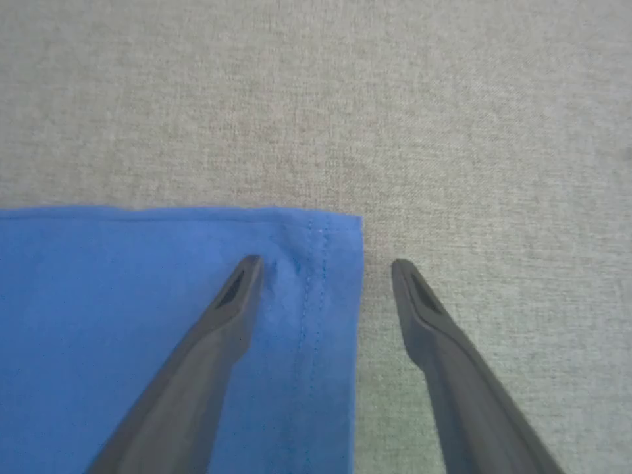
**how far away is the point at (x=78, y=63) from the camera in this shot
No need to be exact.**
12 centimetres

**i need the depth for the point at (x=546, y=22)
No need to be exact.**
15 centimetres

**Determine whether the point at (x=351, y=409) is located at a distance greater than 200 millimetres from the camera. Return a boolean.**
false

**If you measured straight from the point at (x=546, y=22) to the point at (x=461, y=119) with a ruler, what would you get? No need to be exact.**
8 centimetres

